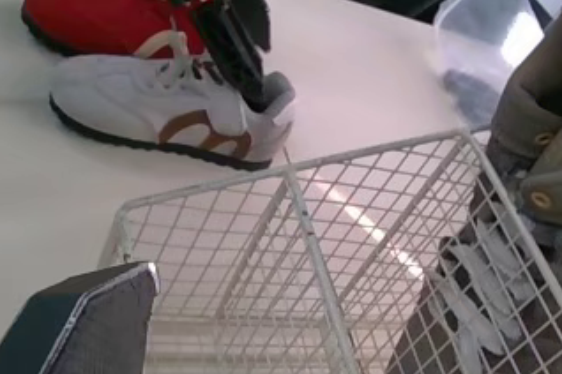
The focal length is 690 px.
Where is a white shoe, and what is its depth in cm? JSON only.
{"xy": [174, 104], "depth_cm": 44.5}
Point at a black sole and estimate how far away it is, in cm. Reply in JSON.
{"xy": [68, 122], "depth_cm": 44.6}
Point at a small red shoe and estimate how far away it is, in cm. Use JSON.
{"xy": [80, 16], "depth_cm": 47.5}
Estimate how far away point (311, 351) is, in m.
0.418
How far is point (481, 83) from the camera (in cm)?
72.0
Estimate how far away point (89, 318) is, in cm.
7.6
